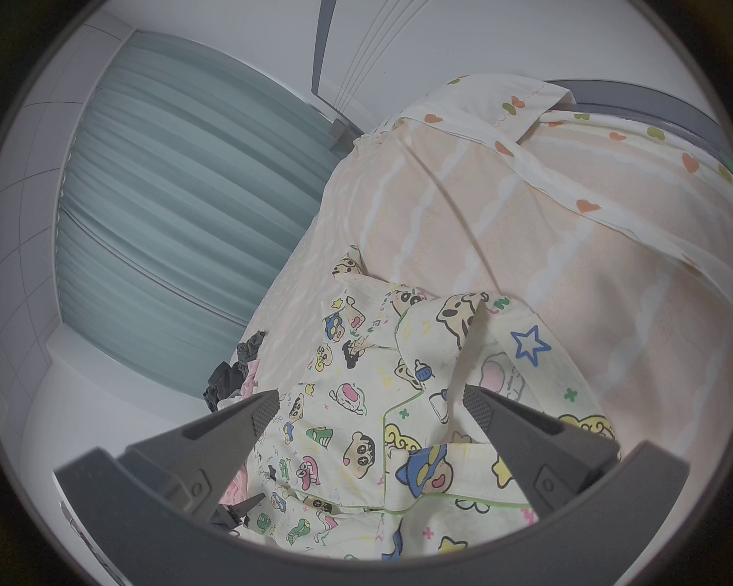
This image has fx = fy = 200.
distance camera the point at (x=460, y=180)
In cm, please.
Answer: roughly 18.0 cm
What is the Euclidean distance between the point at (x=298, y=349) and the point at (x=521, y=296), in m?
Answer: roughly 0.415 m
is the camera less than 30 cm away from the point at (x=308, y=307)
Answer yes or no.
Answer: no
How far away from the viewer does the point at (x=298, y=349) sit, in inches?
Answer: roughly 16.5 in
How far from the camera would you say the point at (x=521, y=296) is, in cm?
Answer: roughly 12.5 cm
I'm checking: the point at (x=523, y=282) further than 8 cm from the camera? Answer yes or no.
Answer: yes
